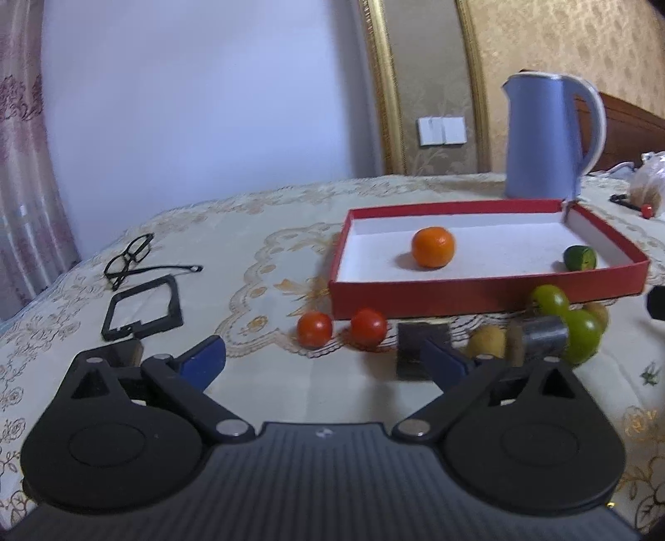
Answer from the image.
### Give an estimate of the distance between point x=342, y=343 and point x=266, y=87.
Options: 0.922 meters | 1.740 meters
0.922 meters

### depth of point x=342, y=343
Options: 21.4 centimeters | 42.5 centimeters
21.4 centimeters

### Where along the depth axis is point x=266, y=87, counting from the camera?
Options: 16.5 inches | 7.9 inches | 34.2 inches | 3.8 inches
34.2 inches

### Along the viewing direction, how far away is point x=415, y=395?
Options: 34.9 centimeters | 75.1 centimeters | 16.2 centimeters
16.2 centimeters

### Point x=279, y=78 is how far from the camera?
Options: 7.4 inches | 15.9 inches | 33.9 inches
33.9 inches

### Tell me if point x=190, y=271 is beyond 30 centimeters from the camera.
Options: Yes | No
Yes

